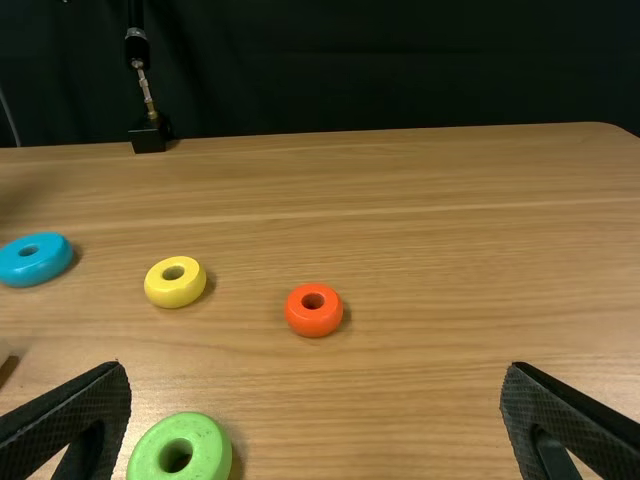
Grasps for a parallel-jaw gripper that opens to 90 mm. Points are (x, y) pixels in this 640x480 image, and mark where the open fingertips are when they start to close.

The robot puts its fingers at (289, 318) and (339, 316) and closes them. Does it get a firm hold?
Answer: No

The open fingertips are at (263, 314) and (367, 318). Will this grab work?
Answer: Yes

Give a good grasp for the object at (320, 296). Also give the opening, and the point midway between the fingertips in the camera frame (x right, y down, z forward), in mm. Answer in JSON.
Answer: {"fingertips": [[271, 319], [357, 314]], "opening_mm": 65, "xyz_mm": [1, 57, 294]}

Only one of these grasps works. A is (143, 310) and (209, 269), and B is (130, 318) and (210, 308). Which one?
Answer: A

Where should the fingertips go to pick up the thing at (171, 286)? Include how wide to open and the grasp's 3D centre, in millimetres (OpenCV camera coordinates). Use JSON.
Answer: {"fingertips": [[135, 302], [218, 274]], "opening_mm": 70, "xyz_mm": [-114, 39, 326]}

